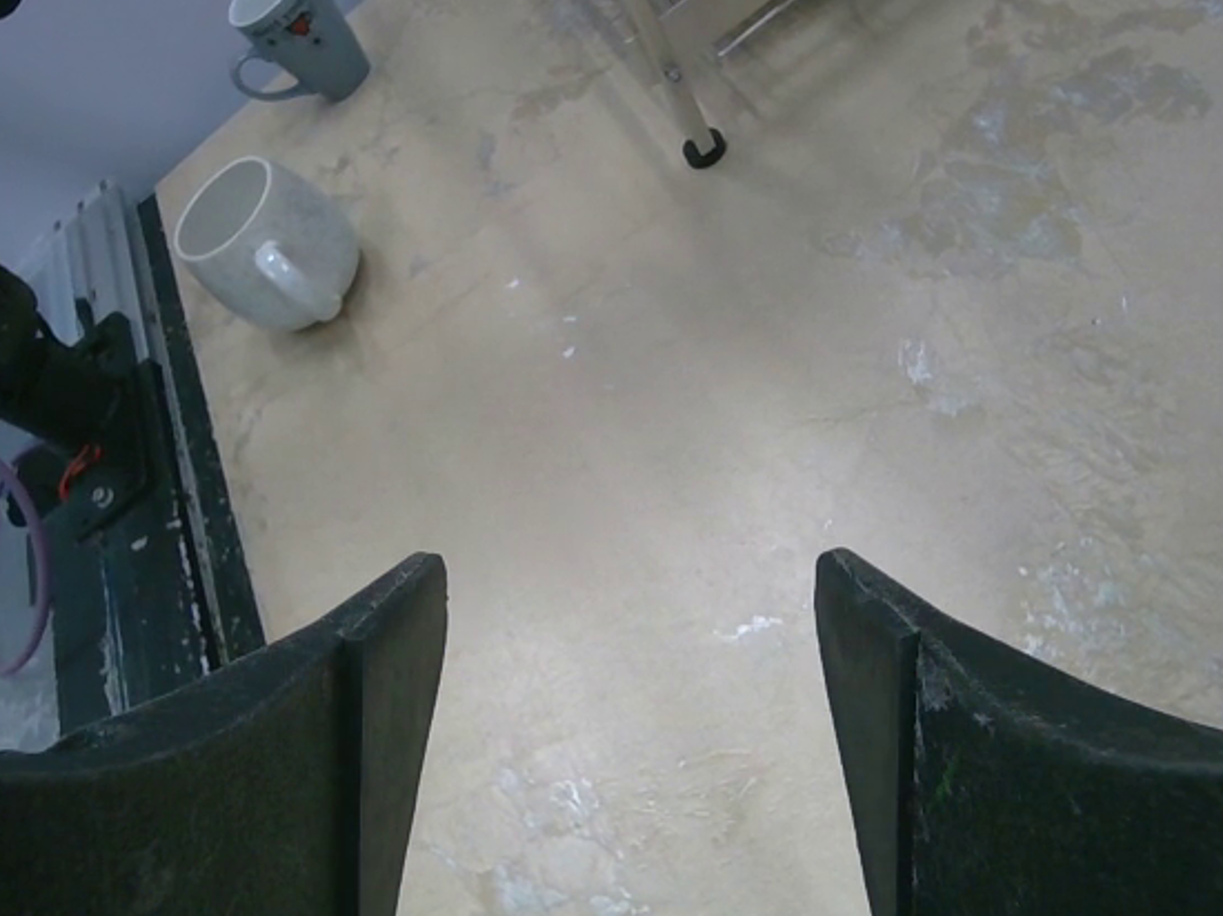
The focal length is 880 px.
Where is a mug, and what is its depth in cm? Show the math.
Position in the image: (292, 23)
Endpoints: (236, 27), (350, 27)
Size in the image = 350 − 236 = 114 px
Real size ≈ 8.0 cm
Depth = focal length × real size / size in the image = 880 × 8.0 / 114 = 61.8 cm
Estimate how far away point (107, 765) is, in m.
0.06
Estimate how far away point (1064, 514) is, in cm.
32.8
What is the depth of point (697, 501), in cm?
39.9
